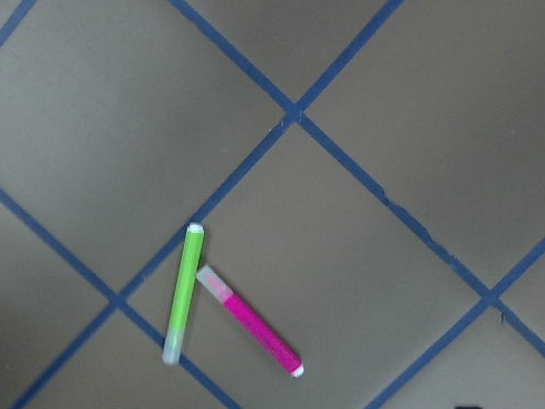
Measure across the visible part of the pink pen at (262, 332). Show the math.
Actual size ≈ 13.5 cm
Opposite edges: (200, 269), (302, 374)
Apparent size = √((302 − 200)² + (374 − 269)²) = 146 px
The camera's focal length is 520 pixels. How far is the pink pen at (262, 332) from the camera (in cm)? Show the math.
Distance = focal length × actual size ÷ apparent size = 520 × 13.5 ÷ 146 = 48.1 cm
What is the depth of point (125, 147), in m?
0.467
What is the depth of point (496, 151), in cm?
44.4
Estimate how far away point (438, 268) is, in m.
0.461
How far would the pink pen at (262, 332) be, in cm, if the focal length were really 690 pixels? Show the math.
Distance = focal length × actual size ÷ apparent size = 690 × 13.5 ÷ 146 = 63.8 cm
